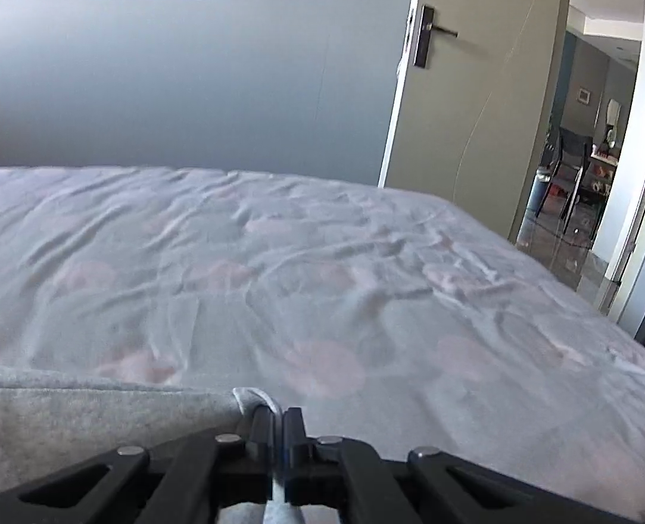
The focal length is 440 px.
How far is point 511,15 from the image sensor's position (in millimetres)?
1604

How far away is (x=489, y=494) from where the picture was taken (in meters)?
0.071

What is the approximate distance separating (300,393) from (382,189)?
0.789 meters

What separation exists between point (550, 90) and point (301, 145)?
1237 millimetres

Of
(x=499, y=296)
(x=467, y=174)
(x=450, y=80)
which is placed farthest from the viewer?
(x=467, y=174)

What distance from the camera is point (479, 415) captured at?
1.142ft

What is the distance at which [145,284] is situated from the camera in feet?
1.461

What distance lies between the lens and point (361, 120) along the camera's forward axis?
171.3 centimetres

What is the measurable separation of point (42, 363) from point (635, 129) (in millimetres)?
3156

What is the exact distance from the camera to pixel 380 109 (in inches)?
67.14

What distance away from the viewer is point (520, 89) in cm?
177.4

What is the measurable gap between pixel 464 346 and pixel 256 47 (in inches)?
57.93

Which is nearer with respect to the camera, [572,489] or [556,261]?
[572,489]

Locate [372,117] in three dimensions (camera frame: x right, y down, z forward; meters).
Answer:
(0.205, -0.577, 1.716)

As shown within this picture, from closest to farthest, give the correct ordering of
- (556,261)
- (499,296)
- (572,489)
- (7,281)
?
(572,489) < (7,281) < (499,296) < (556,261)

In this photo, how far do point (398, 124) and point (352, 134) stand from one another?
0.617 ft

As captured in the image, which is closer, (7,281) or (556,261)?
(7,281)

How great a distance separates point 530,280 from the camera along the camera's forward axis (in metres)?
0.686

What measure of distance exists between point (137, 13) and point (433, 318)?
1567 millimetres

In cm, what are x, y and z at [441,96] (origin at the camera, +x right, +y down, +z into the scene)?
(48.6, -67.2, 167.9)

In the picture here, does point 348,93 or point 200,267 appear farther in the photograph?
point 348,93

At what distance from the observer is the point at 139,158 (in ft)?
5.204

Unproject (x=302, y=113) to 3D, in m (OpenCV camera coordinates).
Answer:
(-0.068, -0.578, 1.670)
